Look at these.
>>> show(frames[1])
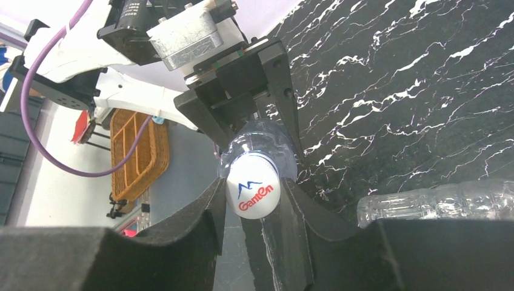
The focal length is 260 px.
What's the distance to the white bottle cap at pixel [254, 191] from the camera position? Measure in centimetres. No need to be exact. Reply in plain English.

The white bottle cap at pixel [254, 191] appears at a camera distance of 14 centimetres.

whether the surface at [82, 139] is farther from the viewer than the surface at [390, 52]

yes

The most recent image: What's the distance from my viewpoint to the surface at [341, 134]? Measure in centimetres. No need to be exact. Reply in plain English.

The surface at [341, 134] is at a depth of 48 centimetres.

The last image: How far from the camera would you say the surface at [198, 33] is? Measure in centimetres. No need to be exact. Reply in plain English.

The surface at [198, 33] is at a depth of 16 centimetres.

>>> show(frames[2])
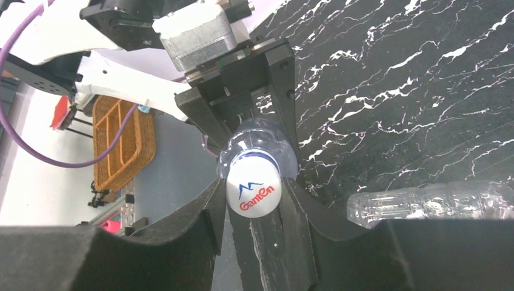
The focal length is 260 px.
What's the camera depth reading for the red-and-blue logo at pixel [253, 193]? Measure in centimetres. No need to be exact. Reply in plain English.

Along the camera's viewing axis, the red-and-blue logo at pixel [253, 193] is 15 centimetres out.

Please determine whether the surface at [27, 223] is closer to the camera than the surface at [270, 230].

no

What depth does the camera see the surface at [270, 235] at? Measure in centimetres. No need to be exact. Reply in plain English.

The z-distance from the camera to the surface at [270, 235] is 50 centimetres.

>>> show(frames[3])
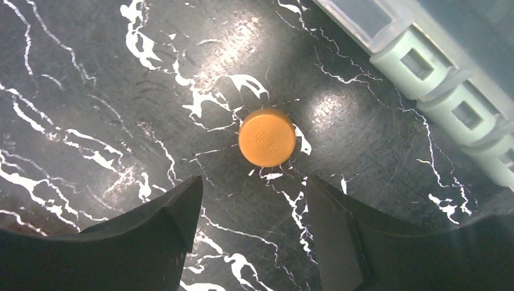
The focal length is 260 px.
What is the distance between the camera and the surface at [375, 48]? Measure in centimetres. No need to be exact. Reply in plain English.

The surface at [375, 48] is at a depth of 7 centimetres.

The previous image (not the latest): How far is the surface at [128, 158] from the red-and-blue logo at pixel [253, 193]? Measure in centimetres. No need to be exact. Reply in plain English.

The surface at [128, 158] and the red-and-blue logo at pixel [253, 193] are 82 centimetres apart.

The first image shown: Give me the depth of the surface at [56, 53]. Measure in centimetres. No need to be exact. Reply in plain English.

The surface at [56, 53] is at a depth of 35 centimetres.

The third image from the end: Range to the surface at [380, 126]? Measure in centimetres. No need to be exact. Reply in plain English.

The surface at [380, 126] has a depth from the camera of 44 centimetres.

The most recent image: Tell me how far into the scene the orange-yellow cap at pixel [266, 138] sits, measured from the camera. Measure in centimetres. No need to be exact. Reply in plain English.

The range from the camera to the orange-yellow cap at pixel [266, 138] is 18 centimetres.

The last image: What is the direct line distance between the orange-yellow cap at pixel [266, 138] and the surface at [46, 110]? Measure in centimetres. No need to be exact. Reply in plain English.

The vector from the orange-yellow cap at pixel [266, 138] to the surface at [46, 110] has a length of 16 centimetres.

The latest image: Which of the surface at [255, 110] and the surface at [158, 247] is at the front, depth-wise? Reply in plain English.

For the surface at [255, 110] versus the surface at [158, 247], closer to the camera is the surface at [158, 247].

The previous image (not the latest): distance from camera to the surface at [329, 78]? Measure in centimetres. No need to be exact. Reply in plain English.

From where the picture was taken, the surface at [329, 78] is about 51 centimetres away.

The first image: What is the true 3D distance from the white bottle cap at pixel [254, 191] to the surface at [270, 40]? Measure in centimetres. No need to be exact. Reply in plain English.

A string stretched from the white bottle cap at pixel [254, 191] to the surface at [270, 40] would measure 14 centimetres.

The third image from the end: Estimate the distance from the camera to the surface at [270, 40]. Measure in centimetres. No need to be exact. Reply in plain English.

In camera coordinates, the surface at [270, 40] has a depth of 21 centimetres.

